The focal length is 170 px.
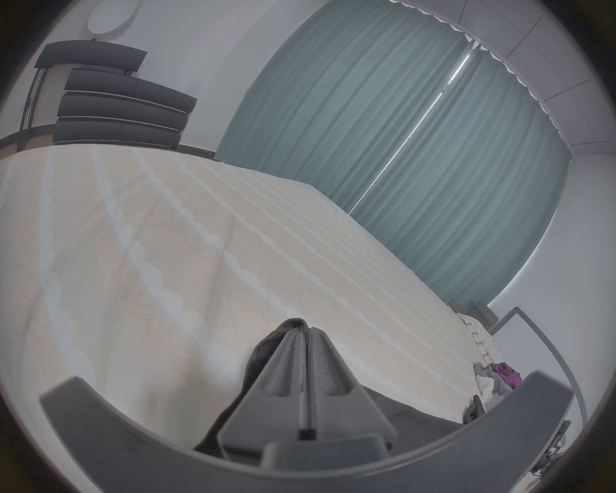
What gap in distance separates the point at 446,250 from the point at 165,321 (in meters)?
1.687

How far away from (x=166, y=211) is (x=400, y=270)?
0.849 m

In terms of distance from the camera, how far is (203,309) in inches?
4.25

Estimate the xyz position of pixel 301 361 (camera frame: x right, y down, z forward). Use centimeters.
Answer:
(-0.3, 4.9, 6.3)

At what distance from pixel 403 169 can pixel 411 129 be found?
352 mm

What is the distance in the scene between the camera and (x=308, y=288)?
208 millimetres

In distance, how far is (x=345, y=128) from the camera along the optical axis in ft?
3.929

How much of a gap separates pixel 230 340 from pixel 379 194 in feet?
4.562

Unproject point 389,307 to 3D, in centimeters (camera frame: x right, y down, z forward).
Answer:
(17.4, 12.7, 31.9)

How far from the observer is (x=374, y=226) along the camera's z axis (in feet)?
4.301

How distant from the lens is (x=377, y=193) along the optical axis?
1.246 m

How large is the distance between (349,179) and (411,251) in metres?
0.794

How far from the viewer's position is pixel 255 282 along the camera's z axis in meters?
0.163

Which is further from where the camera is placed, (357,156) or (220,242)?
(357,156)

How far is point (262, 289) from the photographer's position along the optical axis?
0.530 feet

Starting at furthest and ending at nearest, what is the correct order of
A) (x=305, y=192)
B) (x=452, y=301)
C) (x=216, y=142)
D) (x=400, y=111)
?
(x=216, y=142) > (x=452, y=301) > (x=400, y=111) > (x=305, y=192)

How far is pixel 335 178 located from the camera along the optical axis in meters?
1.325

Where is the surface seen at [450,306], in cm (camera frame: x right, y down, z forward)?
(135.6, 56.0, 122.3)

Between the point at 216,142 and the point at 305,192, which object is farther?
the point at 216,142

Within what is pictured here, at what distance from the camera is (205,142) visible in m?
1.587

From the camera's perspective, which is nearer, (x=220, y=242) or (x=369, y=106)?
(x=220, y=242)

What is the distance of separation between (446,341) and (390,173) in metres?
1.206

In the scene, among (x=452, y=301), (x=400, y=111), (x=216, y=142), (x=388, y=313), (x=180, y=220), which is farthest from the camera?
(x=216, y=142)
